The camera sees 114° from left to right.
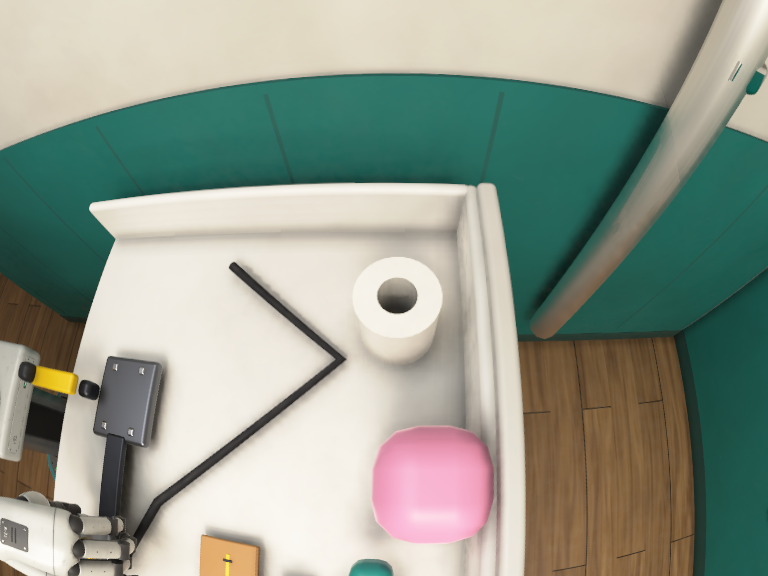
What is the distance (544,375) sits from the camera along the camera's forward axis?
1.400 metres

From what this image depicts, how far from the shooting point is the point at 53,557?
0.242 metres

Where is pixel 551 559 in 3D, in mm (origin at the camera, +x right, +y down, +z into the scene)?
(611, 991, 1069)

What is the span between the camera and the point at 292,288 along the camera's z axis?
0.614 meters

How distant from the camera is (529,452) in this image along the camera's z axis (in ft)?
4.160

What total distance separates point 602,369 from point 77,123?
184.2 cm

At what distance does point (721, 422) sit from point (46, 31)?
2.205 metres

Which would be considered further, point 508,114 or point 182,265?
point 182,265

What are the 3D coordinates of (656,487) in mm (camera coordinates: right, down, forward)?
(1108, 811, 1143)

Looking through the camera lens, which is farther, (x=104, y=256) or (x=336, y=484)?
(x=104, y=256)

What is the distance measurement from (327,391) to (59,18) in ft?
2.399

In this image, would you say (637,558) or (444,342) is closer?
(444,342)

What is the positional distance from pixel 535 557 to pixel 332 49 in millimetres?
1573

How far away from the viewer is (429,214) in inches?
23.97

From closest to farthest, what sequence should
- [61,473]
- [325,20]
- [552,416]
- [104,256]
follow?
[325,20]
[61,473]
[104,256]
[552,416]

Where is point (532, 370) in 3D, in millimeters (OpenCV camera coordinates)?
(583, 324, 1412)

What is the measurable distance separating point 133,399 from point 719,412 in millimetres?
1840

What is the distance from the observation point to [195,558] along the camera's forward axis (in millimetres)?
417

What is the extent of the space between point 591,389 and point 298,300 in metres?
1.290

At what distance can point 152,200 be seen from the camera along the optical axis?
584 mm

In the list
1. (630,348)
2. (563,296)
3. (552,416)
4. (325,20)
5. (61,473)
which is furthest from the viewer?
(630,348)

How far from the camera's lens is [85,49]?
40.0 cm

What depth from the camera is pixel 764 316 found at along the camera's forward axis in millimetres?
873
